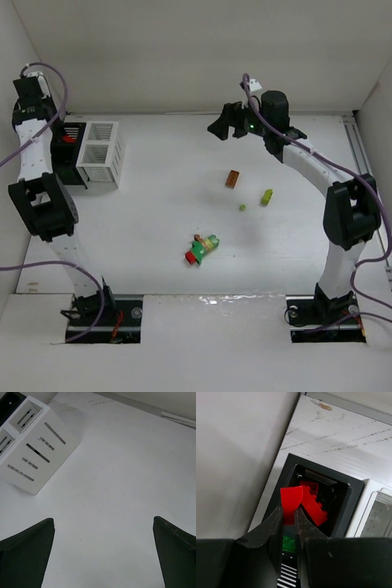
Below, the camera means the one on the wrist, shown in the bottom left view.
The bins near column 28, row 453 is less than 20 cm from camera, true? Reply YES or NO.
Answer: NO.
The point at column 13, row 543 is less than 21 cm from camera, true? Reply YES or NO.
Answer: YES.
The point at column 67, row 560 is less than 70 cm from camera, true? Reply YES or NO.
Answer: YES.
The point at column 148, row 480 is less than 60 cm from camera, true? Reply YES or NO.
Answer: YES.
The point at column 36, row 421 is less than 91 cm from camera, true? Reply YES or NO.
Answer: YES.
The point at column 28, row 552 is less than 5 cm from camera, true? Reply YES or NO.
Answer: NO.
